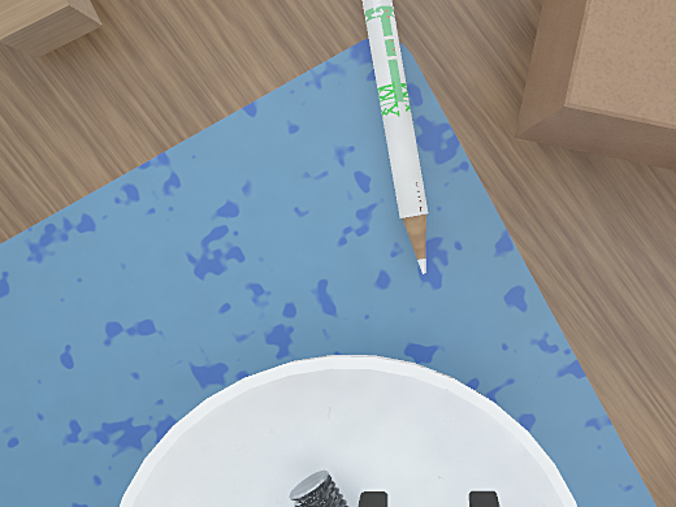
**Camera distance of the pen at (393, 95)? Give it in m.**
The camera is 0.215m from the pen at (393, 95).

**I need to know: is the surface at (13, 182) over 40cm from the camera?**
No.

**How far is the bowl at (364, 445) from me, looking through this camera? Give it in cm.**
It's roughly 22.7cm from the lens.

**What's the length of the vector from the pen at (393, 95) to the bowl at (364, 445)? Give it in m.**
Around 0.109m.

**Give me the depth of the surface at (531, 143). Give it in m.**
The depth is 0.221m.

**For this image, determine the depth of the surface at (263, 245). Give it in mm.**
It's roughly 230mm from the lens.

